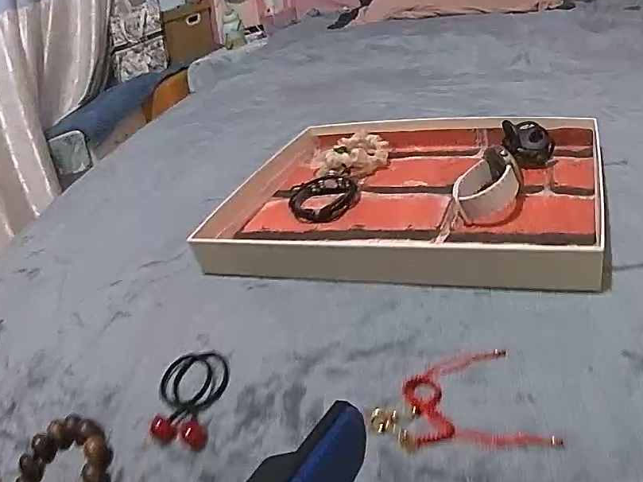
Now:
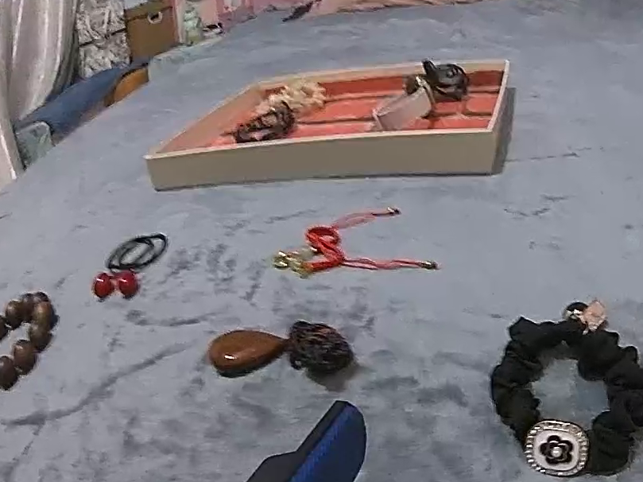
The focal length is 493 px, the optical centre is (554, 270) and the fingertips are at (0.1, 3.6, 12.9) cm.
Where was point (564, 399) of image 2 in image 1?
out of view
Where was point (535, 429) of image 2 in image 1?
out of view
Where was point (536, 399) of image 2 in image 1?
out of view
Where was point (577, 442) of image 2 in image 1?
out of view
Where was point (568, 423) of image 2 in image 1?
out of view
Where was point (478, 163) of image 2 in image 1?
[585, 279]
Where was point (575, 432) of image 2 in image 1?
out of view
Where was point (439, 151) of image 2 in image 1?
[541, 265]
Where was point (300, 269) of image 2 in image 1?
[403, 441]
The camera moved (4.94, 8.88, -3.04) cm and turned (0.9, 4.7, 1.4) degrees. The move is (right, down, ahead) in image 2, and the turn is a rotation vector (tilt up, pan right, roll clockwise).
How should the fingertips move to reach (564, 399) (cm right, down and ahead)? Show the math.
Match in image 1: out of view, so can't triangulate
Depth by eye ≈ 19.1 cm
Right of the camera = (x - centre x) · depth / focal length = (564 - 554) · 19.1 / 493 = 0.4 cm
Down from the camera = (y - centre y) · depth / focal length = (399 - 270) · 19.1 / 493 = 5.0 cm
Offset = (right, down, depth) - fingertips = (0.4, 5.0, 19.1) - (0.1, 3.6, 12.9) = (0.3, 1.4, 6.2) cm
Between the fingers? no
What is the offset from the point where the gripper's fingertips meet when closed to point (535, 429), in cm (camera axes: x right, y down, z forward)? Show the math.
Match in image 1: out of view, so can't triangulate
Depth by eye ≈ 17.0 cm
Right of the camera ≈ -0.7 cm
Down from the camera ≈ 5.7 cm
Offset = (right, down, depth) - fingertips = (-0.7, 5.7, 17.0) - (0.1, 3.6, 12.9) = (-0.8, 2.1, 4.1) cm
Between the fingers? no
